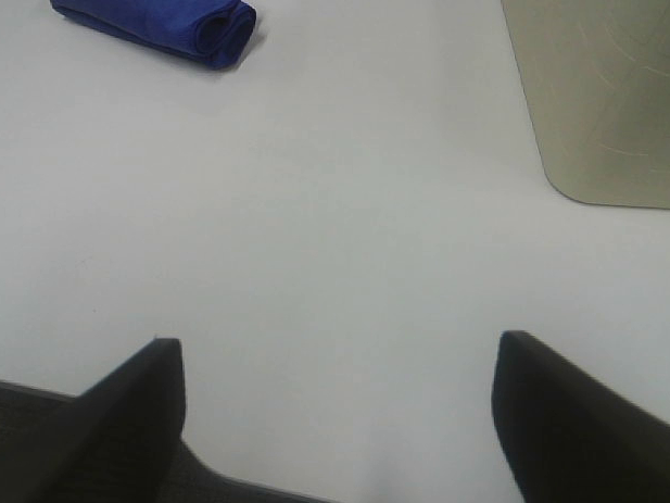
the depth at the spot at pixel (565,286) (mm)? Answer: 373
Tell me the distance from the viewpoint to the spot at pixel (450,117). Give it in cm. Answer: 45.4
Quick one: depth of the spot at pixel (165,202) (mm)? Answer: 393
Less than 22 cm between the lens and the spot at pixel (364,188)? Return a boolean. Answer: false
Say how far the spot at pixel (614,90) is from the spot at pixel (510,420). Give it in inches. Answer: 10.5
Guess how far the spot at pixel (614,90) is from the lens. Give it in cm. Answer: 31.2
